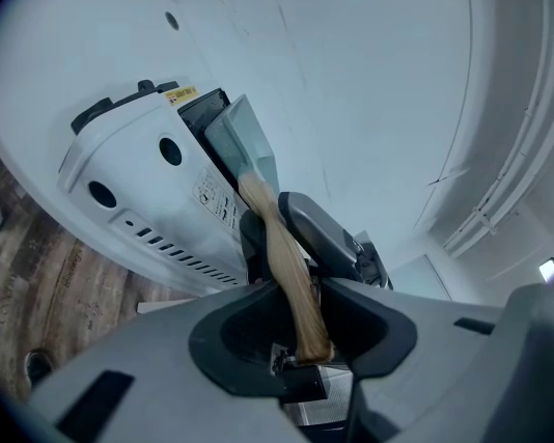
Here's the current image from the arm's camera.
[INFO] camera distance difference point 370,198 vs point 297,133: 40.8cm
[INFO] point 297,264 to point 421,275 dist: 285.4cm
[INFO] d_depth(point 417,214, point 219,100): 113.1cm
[INFO] estimated 3D distance, point 297,133 to point 219,100: 47.2cm
